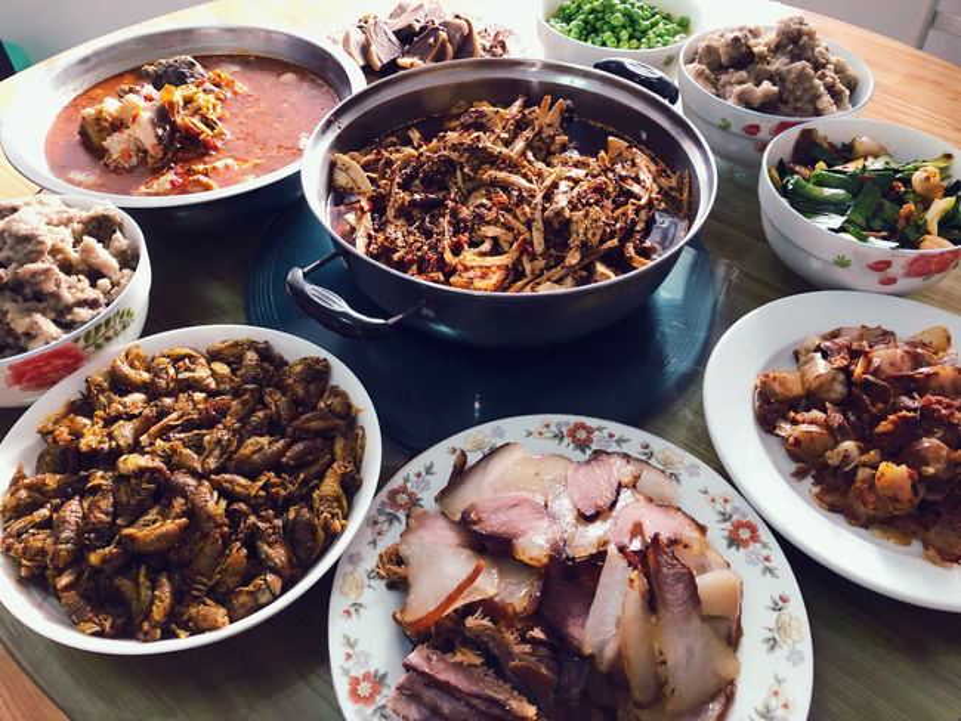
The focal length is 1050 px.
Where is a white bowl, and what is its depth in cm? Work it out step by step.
Pixel: (841, 250)
Edge pixels: (772, 141), (926, 287)
Size in the image = √((926 - 772)² + (287 - 141)²) = 212 px
Real size ≈ 15.8 cm
Distance from the camera = focal length × real size / size in the image = 1050 × 15.8 / 212 = 78.3 cm
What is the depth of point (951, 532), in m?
0.630
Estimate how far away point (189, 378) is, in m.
0.691
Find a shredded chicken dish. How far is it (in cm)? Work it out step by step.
Pixel: (507, 200)
Edge pixels: (336, 188), (688, 209)
Size in the image = √((688 - 336)² + (209 - 188)²) = 353 px
Real size ≈ 26.1 cm
Distance from the camera = focal length × real size / size in the image = 1050 × 26.1 / 353 = 77.6 cm
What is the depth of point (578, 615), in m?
0.587
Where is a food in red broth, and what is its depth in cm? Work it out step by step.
Pixel: (188, 126)
Edge pixels: (46, 149), (336, 96)
Size in the image = √((336 - 46)² + (149 - 96)²) = 295 px
Real size ≈ 25.5 cm
Distance from the camera = focal length × real size / size in the image = 1050 × 25.5 / 295 = 90.8 cm
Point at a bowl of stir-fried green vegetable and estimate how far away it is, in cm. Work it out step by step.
Pixel: (862, 204)
Edge pixels: (759, 178), (960, 231)
Size in the image = √((960 - 759)² + (231 - 178)²) = 208 px
Real size ≈ 15.8 cm
Distance from the camera = focal length × real size / size in the image = 1050 × 15.8 / 208 = 79.8 cm
